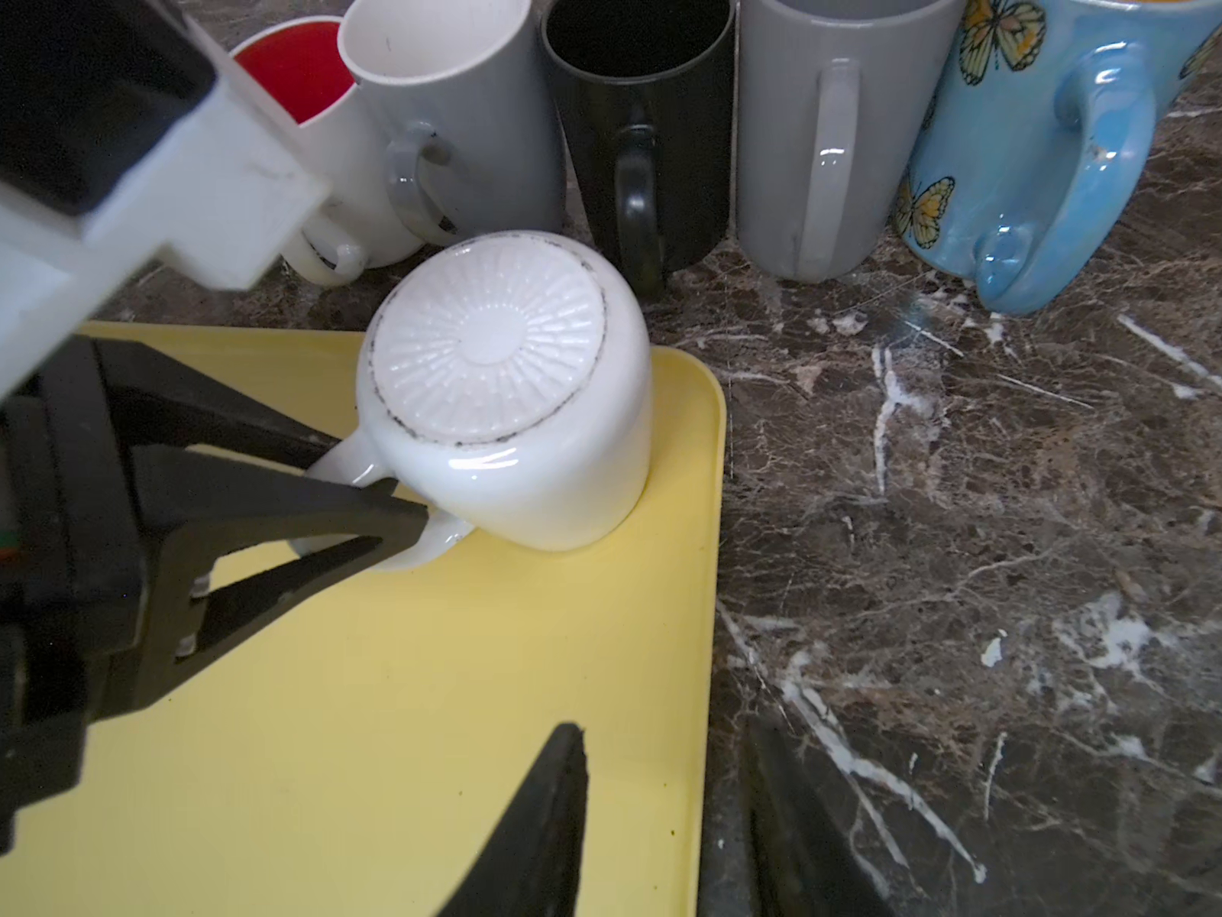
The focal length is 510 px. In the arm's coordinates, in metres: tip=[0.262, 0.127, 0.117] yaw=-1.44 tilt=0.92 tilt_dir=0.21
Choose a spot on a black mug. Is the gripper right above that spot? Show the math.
Black mug: pixel (657, 81)
Where the gripper would land: (690, 730)
Error right in the picture ≈ 0.000 m
Error up in the picture ≈ 0.203 m
Picture right, in the arm's axes = (cos(yaw), sin(yaw)) = (cos(-1.44), sin(-1.44)) = (0.130, -0.991)
Picture up, in the arm's axes = (-sin(yaw), cos(yaw)) = (0.991, 0.130)
Move = error right * picture right + error up * picture up = 0.000 * (0.130, -0.991) + 0.203 * (0.991, 0.130) = (0.201, 0.026) m
New position = tip + move = (0.262, 0.127) + (0.201, 0.026) = (0.463, 0.153) m
Distance to move = sqrt(0.201^2 + 0.026^2) = 0.203 m
Lined up (within 0.02 m)? 0.203 >= 0.02, so no
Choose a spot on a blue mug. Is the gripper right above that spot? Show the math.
Blue mug: pixel (1064, 78)
Where the gripper would land: (690, 730)
Error right in the picture ≈ 0.136 m
Error up in the picture ≈ 0.181 m
Picture right, in the arm's axes = (cos(yaw), sin(yaw)) = (cos(-1.44), sin(-1.44)) = (0.130, -0.991)
Picture up, in the arm's axes = (-sin(yaw), cos(yaw)) = (0.991, 0.130)
Move = error right * picture right + error up * picture up = 0.136 * (0.130, -0.991) + 0.181 * (0.991, 0.130) = (0.197, -0.111) m
New position = tip + move = (0.262, 0.127) + (0.197, -0.111) = (0.459, 0.016) m
Distance to move = sqrt(0.197^2 + (-0.111)^2) = 0.226 m
Lined up (within 0.02 m)? 0.226 >= 0.02, so no
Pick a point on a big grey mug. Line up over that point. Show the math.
Big grey mug: pixel (840, 62)
Where the gripper would land: (690, 730)
Error right in the picture ≈ 0.062 m
Error up in the picture ≈ 0.188 m
Picture right, in the arm's axes = (cos(yaw), sin(yaw)) = (cos(-1.44), sin(-1.44)) = (0.130, -0.991)
Picture up, in the arm's axes = (-sin(yaw), cos(yaw)) = (0.991, 0.130)
Move = error right * picture right + error up * picture up = 0.062 * (0.130, -0.991) + 0.188 * (0.991, 0.130) = (0.194, -0.037) m
New position = tip + move = (0.262, 0.127) + (0.194, -0.037) = (0.456, 0.090) m
Distance to move = sqrt(0.194^2 + (-0.037)^2) = 0.197 m
Lined up to begin with (within 0.02 m)? 0.197 >= 0.02, so no
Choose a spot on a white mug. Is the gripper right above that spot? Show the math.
White mug: pixel (504, 393)
Where the gripper would land: (690, 730)
Error right in the picture ≈ -0.043 m
Error up in the picture ≈ 0.079 m
Picture right, in the arm's axes = (cos(yaw), sin(yaw)) = (cos(-1.44), sin(-1.44)) = (0.130, -0.991)
Picture up, in the arm's axes = (-sin(yaw), cos(yaw)) = (0.991, 0.130)
Move = error right * picture right + error up * picture up = -0.043 * (0.130, -0.991) + 0.079 * (0.991, 0.130) = (0.073, 0.053) m
New position = tip + move = (0.262, 0.127) + (0.073, 0.053) = (0.335, 0.180) m
Distance to move = sqrt(0.073^2 + 0.053^2) = 0.090 m
Lined up (within 0.02 m)? 0.090 >= 0.02, so no
